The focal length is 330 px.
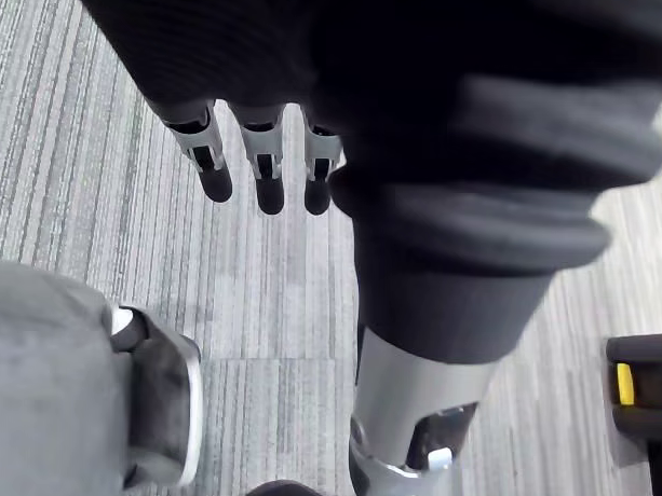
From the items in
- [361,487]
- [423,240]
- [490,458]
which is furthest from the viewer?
[490,458]

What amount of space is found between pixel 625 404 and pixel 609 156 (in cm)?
140.1

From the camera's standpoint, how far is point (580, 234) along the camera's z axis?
0.200 ft

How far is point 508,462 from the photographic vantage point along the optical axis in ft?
2.17

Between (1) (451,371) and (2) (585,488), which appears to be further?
(2) (585,488)

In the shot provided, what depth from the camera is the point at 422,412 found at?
3.00 inches

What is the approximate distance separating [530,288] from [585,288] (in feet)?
4.03

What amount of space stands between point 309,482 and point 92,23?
621 mm

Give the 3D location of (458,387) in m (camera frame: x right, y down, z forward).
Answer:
(0.028, 0.031, 0.072)

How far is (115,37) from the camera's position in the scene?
67 millimetres

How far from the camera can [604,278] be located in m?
1.12

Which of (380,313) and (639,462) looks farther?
(639,462)

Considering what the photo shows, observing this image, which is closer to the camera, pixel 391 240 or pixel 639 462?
pixel 391 240

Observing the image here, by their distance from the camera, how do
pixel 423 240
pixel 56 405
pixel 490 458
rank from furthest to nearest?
pixel 490 458, pixel 56 405, pixel 423 240

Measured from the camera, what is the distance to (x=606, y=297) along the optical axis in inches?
43.70

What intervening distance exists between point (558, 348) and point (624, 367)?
1.317 ft

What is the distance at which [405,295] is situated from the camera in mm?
65

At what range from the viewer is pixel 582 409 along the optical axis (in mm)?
876

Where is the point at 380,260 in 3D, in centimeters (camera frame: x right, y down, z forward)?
(1.0, 0.3, 6.6)

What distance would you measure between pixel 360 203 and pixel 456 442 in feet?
0.23

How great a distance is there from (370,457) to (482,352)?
0.158 ft

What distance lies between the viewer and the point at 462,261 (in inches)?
2.34

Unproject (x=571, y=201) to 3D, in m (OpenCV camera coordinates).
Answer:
(0.043, -0.008, 0.058)
